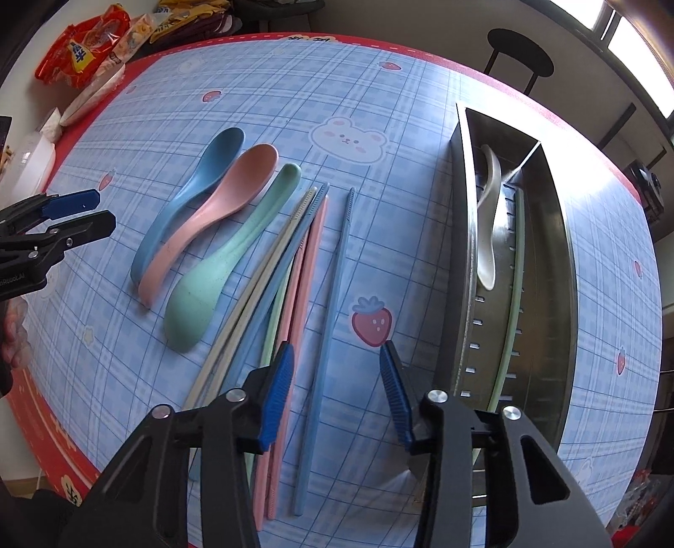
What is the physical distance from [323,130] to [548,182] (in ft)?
0.67

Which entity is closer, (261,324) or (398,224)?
(261,324)

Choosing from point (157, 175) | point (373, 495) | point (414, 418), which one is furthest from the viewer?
point (157, 175)

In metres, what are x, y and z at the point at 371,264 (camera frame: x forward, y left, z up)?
(0.166, -0.024, 0.010)

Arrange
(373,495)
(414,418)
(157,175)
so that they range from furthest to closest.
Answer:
(157,175)
(373,495)
(414,418)

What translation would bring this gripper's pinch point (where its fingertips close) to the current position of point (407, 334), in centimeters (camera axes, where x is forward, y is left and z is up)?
(2.4, -4.3, 0.3)

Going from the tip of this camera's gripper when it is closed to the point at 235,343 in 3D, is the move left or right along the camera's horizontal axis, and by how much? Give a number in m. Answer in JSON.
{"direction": "left", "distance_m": 0.061}

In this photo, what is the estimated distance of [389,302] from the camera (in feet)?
0.52

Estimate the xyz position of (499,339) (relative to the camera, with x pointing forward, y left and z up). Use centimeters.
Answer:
(14.9, -11.3, -4.1)

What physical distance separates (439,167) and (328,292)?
0.463 feet

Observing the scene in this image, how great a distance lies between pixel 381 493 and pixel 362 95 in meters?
0.34

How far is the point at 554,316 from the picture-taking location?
0.459 ft

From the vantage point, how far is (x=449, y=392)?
0.07 metres

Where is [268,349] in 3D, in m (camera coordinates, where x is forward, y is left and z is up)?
(0.146, 0.040, -0.041)

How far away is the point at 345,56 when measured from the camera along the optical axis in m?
0.25

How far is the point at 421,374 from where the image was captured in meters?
0.15

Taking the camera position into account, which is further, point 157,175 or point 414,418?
point 157,175

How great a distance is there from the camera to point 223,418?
6.4 cm

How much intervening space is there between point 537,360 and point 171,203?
297 millimetres

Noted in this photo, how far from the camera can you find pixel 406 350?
150 millimetres

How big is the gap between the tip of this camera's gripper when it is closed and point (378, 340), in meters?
0.03

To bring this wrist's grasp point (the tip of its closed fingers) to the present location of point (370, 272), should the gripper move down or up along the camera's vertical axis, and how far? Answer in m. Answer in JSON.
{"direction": "up", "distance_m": 0.041}

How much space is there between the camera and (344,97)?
21.8 centimetres

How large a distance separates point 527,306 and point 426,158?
0.477 feet

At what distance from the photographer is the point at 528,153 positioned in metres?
0.18

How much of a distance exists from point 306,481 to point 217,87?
40.4cm

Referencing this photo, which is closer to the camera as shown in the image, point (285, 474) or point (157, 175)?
point (285, 474)
